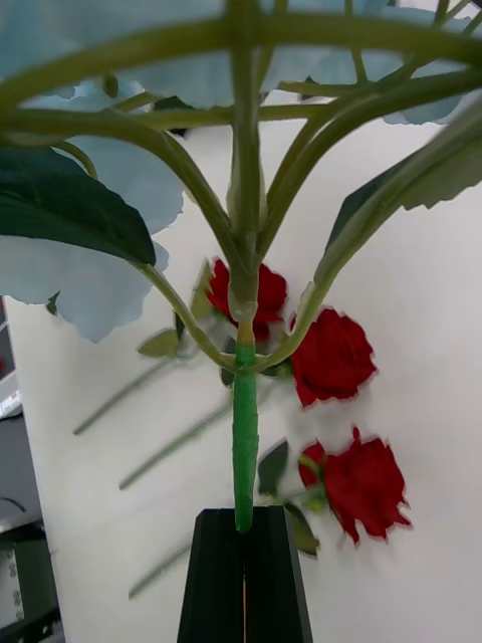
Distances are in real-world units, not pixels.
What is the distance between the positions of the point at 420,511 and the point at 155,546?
26.5cm

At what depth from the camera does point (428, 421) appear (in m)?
0.349

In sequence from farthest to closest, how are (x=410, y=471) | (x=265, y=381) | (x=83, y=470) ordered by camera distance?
(x=83, y=470)
(x=265, y=381)
(x=410, y=471)

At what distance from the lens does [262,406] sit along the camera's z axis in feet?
1.342

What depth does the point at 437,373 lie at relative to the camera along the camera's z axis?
1.172 feet

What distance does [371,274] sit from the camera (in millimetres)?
404

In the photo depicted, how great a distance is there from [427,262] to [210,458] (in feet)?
0.972

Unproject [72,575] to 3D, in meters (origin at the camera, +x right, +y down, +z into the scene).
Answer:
(-0.183, 0.283, 0.438)

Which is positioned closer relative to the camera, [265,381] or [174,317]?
[265,381]

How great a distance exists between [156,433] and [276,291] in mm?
209

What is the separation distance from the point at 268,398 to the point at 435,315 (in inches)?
7.09

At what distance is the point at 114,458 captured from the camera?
0.458 metres

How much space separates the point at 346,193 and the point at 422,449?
10.84 inches

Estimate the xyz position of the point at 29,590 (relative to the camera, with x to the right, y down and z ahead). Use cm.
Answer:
(-28.2, 36.6, 53.3)

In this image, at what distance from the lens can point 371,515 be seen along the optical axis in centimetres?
29.6

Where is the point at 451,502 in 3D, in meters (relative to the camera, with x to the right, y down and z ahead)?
(0.180, 0.151, 0.327)

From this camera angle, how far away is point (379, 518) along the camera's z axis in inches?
11.58

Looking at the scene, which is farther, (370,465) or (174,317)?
(174,317)

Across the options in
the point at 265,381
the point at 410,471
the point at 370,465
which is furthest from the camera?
the point at 265,381

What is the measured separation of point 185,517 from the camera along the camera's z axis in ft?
1.337

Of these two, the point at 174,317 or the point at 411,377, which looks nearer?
the point at 411,377

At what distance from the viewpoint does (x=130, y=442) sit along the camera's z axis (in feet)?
1.495

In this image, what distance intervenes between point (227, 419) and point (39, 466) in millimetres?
263
